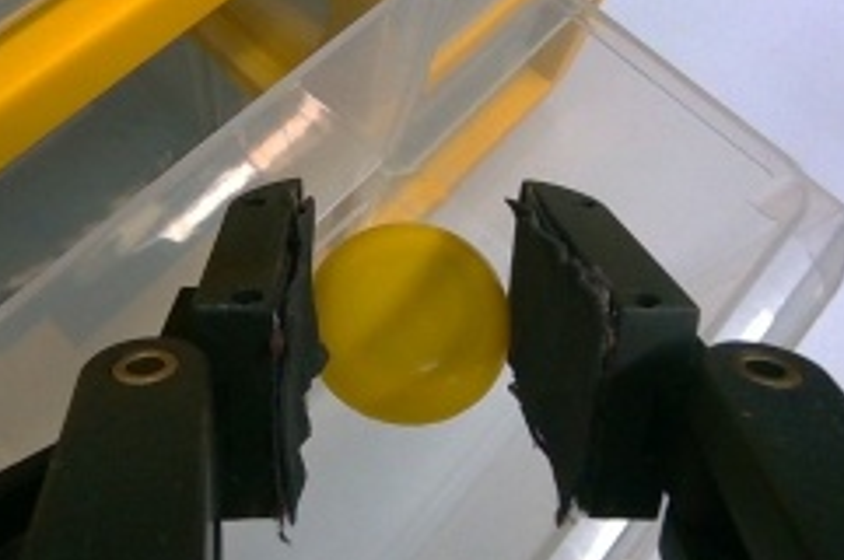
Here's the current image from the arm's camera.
How much distance separates the camera from the small yellow disc at pixel column 407, row 295? Answer in a sentence.
=> In this image, the depth of the small yellow disc at pixel column 407, row 295 is roughly 8.9 cm.
Hey, how wide's the small yellow disc at pixel column 407, row 295? Answer in a sentence.
=> The width across the small yellow disc at pixel column 407, row 295 works out to 2.3 cm.
